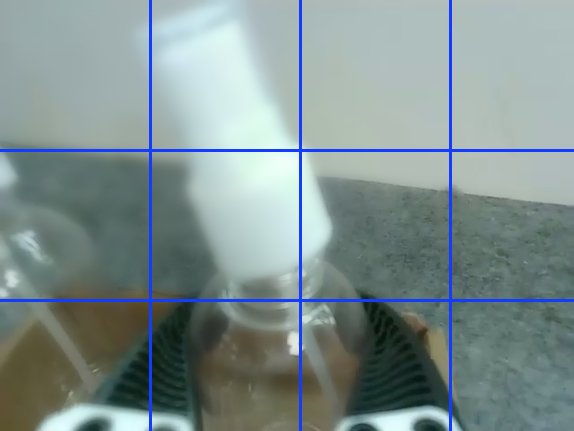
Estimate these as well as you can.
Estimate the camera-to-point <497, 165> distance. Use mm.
I'd estimate 257 mm.
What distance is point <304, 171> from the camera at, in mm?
The camera is 75 mm from point <304, 171>.
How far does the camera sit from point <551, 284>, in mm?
It's 214 mm away.
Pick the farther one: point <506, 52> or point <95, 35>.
Point <95, 35> is the more distant one.
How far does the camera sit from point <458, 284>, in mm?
Close to 216 mm.
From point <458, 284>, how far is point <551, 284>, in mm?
approx 48 mm
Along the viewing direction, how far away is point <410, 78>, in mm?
Maybe 236 mm.
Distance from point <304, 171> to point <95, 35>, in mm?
Around 262 mm, point to point.
